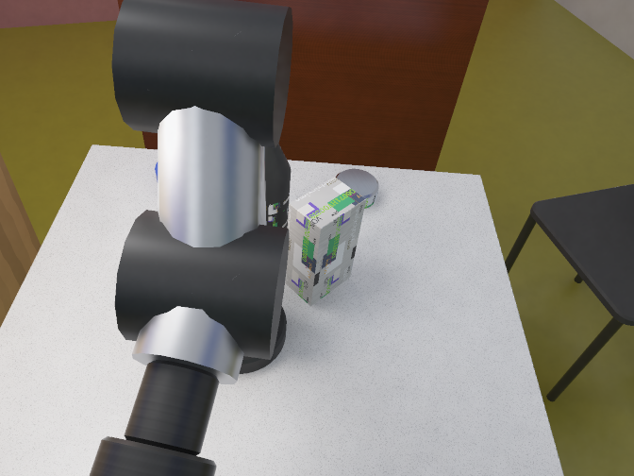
> Quick one: pixel x=348, y=235 or pixel x=300, y=180, which is farther out from the camera? Reply in plain English.
Between pixel x=300, y=180 and pixel x=348, y=235, the more distant from the lens is pixel x=300, y=180.
> How much extra depth does pixel x=357, y=170 have over pixel x=274, y=204? In cm, please. Reply in plain English.
Measured from the camera, pixel x=357, y=170 sits behind pixel x=274, y=204 by 24.6 cm.
> Camera distance of the box at x=323, y=239? In cm, please. Reply in plain English.
Along the camera's viewing axis, the box at x=323, y=239 is 74.5 cm out.
> Pixel x=291, y=426 is how far from the camera? In cm, please. Reply in plain English.
The distance between the lens and pixel x=291, y=426 is 71.7 cm.
> Give the 3D distance separating the box at x=323, y=239 and pixel x=474, y=425. In cm, please. Reply in plain English.
The actual distance between the box at x=323, y=239 and pixel x=474, y=425 is close to 32.7 cm.
> What's the depth of pixel x=13, y=421 in this frame? In cm, please. Reply in plain English.
From the look of it, pixel x=13, y=421 is 68.8 cm from the camera.
> what depth is pixel x=474, y=425 at
In cm, please. Reply in plain English.
Pixel x=474, y=425 has a depth from the camera of 74.1 cm.
